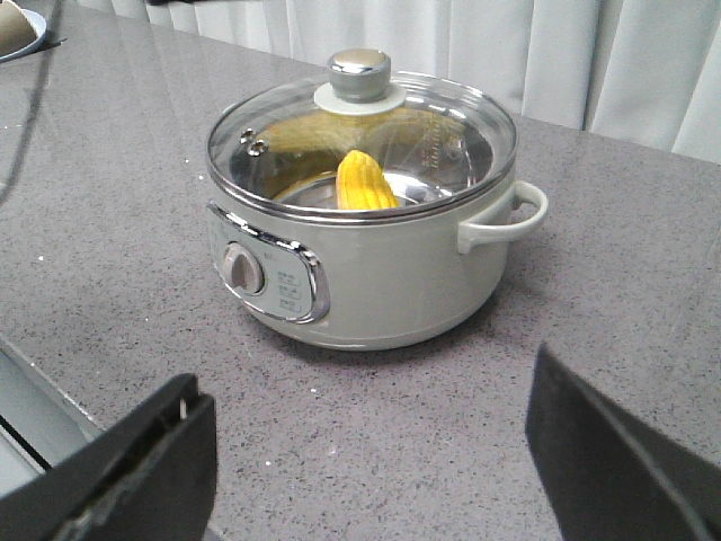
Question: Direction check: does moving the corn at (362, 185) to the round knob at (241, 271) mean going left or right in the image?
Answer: left

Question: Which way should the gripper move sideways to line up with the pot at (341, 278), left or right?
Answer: left

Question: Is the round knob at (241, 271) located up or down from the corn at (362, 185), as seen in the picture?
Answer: down

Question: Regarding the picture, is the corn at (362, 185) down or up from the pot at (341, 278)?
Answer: up

